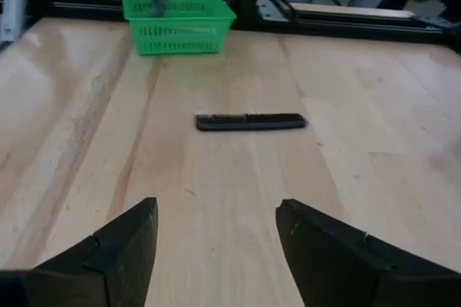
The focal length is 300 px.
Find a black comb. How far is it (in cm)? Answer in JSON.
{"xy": [216, 122], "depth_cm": 33.2}
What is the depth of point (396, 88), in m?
0.412
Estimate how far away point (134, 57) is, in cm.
44.3
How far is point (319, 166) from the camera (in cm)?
29.5
